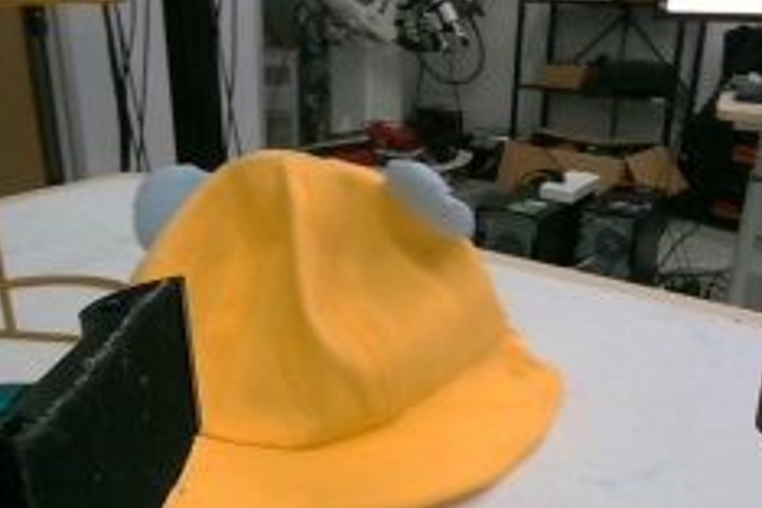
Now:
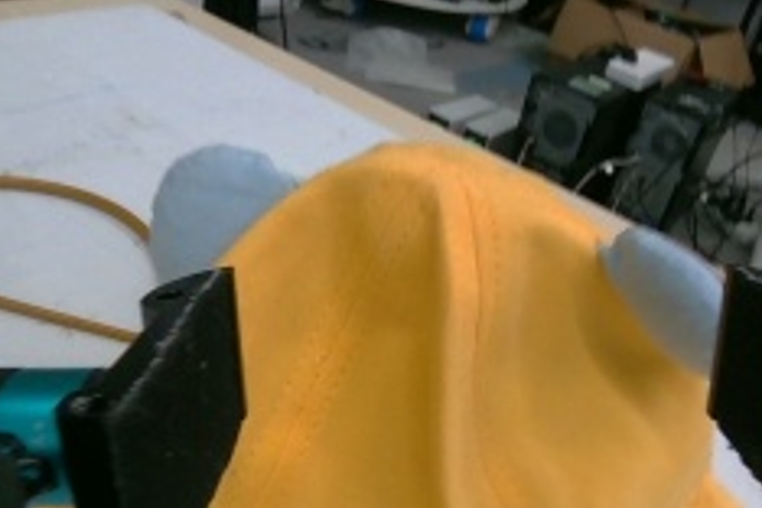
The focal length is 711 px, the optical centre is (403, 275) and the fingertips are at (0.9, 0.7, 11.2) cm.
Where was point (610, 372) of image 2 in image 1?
[410, 255]
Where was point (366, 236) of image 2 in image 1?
[250, 194]
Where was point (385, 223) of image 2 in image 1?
[258, 184]
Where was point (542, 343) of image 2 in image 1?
[361, 239]
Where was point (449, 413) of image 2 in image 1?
[306, 274]
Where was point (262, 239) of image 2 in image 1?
[192, 206]
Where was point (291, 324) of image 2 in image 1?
[217, 255]
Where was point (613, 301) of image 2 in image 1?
[398, 209]
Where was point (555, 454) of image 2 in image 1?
[381, 300]
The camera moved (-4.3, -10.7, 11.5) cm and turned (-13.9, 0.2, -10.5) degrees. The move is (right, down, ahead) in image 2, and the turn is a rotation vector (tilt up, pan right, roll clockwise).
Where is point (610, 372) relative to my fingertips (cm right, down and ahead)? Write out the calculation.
Same point in image 1: (410, 255)
Lens distortion: small
Corrected for the turn = (410, 255) rotated by (13.9, -0.2, 10.5) degrees = (428, 80)
Disparity in y = 80 − 372 = -292 px
Pixels from centre = 80 − 275 = -195 px
Depth = (focal length × move down − pixels from centre × move ahead) ÷ disparity = (711 × (-10.7) − (-195) × 11.5) ÷ (-292) = (-7607.7 − (-2242.5)) ÷ (-292) = -5365.2 ÷ (-292) = 18.4 cm
Right of the camera = (x − centre x) × depth ÷ focal length = (610 − 403) × 18.4 ÷ 711 = 5.4 cm
Down from the camera = (y − centre y) × depth ÷ focal length = (372 − 275) × 18.4 ÷ 711 = 2.5 cm
From the fingertips = (right, down, depth) − fingertips = (5.4, 2.5, 18.4) − (0.9, 0.7, 11.2) = (4.5, 1.8, 7.2) cm
Between the fingers? no
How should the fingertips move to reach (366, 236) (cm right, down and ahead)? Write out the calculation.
Same point in image 1: (250, 194)
Lens distortion: small
Corrected for the turn = (250, 194) rotated by (13.9, -0.2, 10.5) degrees = (272, -18)
Disparity in y = -18 − 236 = -254 px
Pixels from centre = -18 − 275 = -293 px
Depth = (focal length × move down − pixels from centre × move ahead) ÷ disparity = (711 × (-10.7) − (-293) × 11.5) ÷ (-254) = (-7607.7 − (-3369.5)) ÷ (-254) = -4238.2 ÷ (-254) = 16.7 cm
Right of the camera = (x − centre x) × depth ÷ focal length = (366 − 403) × 16.7 ÷ 711 = -0.9 cm
Down from the camera = (y − centre y) × depth ÷ focal length = (236 − 275) × 16.7 ÷ 711 = -0.9 cm
From the fingertips = (right, down, depth) − fingertips = (-0.9, -0.9, 16.7) − (0.9, 0.7, 11.2) = (-1.8, -1.6, 5.5) cm
Between the fingers? no
